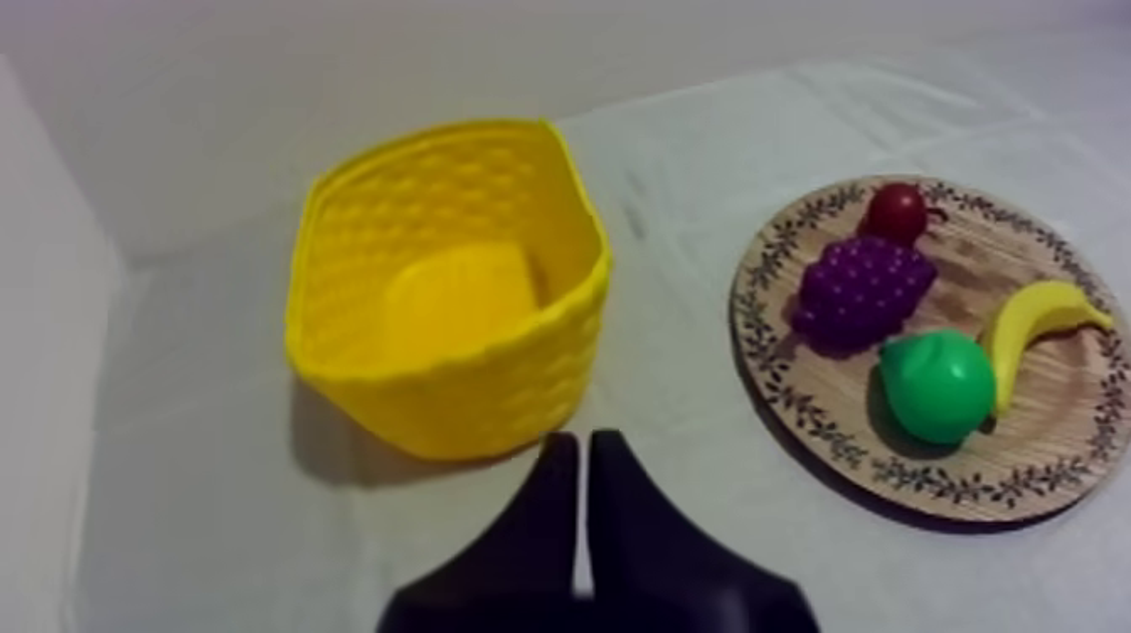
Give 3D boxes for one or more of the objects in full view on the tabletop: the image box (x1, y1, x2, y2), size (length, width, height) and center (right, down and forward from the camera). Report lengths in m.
1. yellow basket: [286, 121, 611, 460]; [0.240, 0.194, 0.116]; [-0.076, -0.022, 0.438] m

